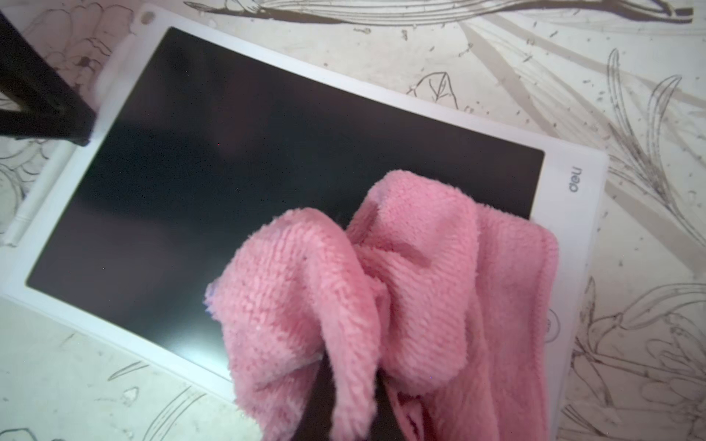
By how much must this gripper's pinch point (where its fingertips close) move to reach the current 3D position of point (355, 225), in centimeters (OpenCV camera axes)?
(0.3, -4.7, 1.2)

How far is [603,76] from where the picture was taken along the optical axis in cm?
12.5

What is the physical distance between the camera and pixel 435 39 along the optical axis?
5.26 inches

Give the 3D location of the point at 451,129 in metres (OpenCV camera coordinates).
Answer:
(0.052, -0.040, 0.123)

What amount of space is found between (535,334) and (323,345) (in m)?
0.083

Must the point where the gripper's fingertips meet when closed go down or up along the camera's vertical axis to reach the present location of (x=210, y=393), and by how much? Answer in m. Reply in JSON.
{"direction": "down", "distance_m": 0.021}

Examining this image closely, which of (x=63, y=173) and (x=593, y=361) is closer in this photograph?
(x=593, y=361)

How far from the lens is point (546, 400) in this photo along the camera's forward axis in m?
0.097

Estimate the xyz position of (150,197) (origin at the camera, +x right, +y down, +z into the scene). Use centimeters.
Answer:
(-9.8, -0.9, 12.3)

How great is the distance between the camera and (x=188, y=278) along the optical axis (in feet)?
0.378

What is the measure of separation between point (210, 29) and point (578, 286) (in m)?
0.223

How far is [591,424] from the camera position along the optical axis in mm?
99

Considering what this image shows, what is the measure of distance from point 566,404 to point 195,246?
17.2 centimetres

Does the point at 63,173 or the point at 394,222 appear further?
the point at 63,173

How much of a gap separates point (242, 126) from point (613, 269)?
7.24 inches

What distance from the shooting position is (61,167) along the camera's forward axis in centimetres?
12.9

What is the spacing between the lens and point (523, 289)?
9.7 cm

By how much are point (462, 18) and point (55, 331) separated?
0.250m

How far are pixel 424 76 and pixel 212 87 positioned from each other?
11.3cm

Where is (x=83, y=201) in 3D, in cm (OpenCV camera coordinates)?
(-13.3, -0.7, 12.5)

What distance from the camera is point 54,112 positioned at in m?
0.111

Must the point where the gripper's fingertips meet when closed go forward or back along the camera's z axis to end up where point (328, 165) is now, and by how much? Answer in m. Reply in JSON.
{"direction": "forward", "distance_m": 0.027}

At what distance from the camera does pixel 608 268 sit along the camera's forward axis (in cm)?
10.9

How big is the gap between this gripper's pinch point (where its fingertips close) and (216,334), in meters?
0.061

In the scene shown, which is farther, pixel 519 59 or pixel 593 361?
pixel 519 59
